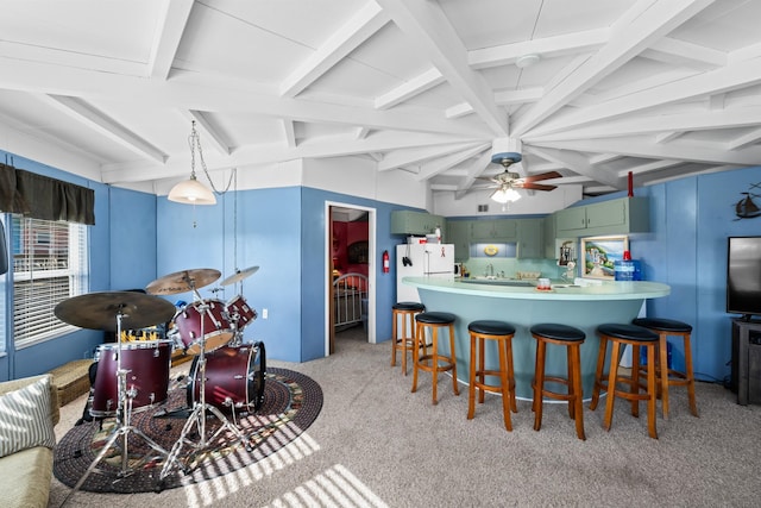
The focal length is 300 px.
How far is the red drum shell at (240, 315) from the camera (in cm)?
253.3
